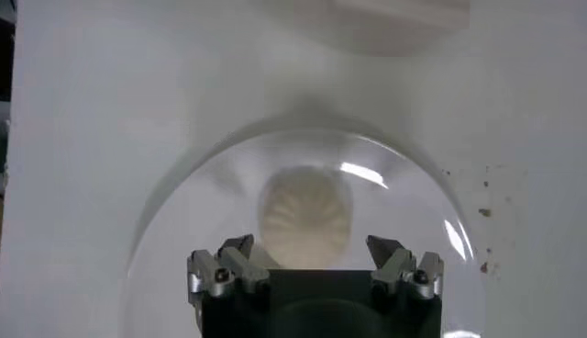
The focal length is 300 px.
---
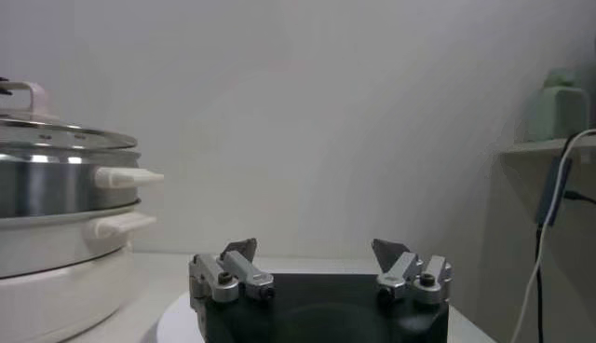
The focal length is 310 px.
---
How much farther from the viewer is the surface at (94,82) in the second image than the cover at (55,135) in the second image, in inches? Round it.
15
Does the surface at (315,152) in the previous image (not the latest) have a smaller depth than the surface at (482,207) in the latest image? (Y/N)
Y
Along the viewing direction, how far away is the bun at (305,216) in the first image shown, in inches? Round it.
9
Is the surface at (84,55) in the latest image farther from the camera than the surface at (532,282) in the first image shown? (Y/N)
Y
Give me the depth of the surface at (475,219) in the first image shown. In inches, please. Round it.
12
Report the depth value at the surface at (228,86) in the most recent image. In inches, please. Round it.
28
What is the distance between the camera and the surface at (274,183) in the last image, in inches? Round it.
28
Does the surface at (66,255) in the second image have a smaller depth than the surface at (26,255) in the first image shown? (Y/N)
N
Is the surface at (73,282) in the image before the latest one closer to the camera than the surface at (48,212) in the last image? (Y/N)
Y
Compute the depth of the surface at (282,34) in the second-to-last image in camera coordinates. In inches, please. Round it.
11
